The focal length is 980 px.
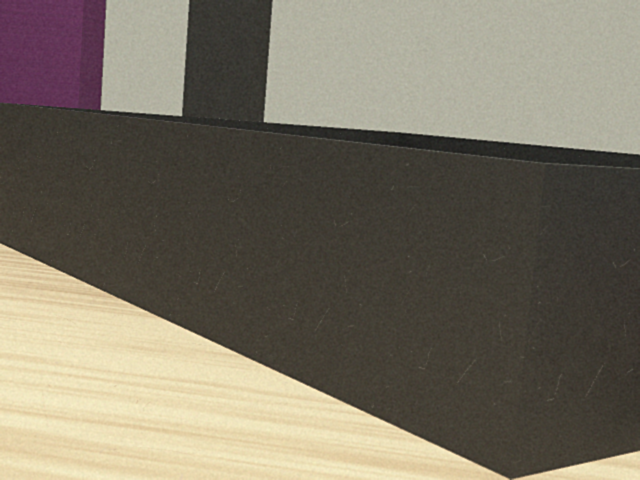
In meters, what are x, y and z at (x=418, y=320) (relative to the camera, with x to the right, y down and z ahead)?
(0.026, 0.021, 0.258)

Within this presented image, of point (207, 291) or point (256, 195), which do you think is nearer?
point (256, 195)

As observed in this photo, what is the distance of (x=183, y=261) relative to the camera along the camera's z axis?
1.186 ft

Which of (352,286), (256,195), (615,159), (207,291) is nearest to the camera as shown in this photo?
(352,286)

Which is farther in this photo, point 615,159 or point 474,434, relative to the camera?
point 615,159

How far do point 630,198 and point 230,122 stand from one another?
1.355 feet

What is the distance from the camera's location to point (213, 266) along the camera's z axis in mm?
344

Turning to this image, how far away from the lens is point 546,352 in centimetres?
23.3

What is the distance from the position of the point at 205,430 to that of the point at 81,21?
146.3 cm

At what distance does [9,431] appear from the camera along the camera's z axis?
237mm

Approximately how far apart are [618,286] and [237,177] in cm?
13.7

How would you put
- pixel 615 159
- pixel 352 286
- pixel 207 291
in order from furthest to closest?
pixel 615 159, pixel 207 291, pixel 352 286

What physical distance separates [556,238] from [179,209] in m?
0.173

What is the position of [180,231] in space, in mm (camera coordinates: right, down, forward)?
(-52, -3, 363)

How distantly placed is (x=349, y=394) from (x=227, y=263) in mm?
77

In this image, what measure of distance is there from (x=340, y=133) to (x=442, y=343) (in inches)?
17.42

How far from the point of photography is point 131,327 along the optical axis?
0.357 metres

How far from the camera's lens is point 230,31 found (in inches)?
138.00

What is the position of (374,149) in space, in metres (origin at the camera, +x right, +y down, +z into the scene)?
(0.015, -0.025, 0.272)

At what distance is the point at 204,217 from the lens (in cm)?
34.9

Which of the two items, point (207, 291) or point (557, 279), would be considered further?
point (207, 291)

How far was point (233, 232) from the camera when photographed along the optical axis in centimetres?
33.3

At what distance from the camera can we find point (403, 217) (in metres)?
0.262
